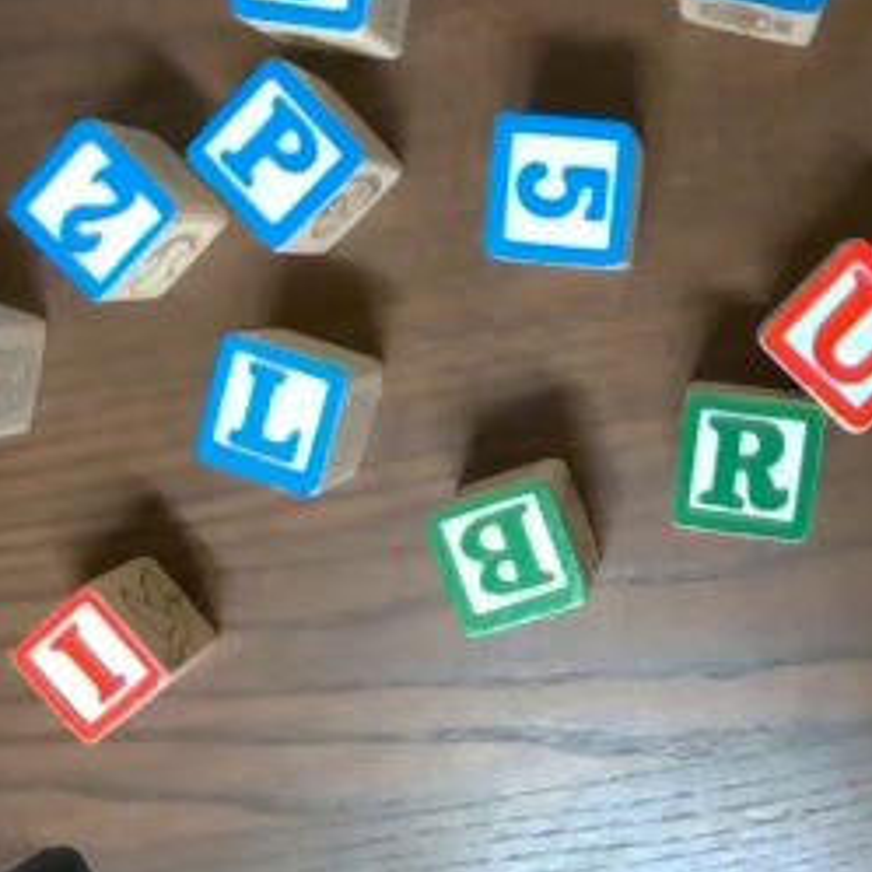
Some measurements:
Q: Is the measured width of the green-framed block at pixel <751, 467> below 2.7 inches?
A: yes
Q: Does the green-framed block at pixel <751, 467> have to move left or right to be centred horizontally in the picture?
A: left
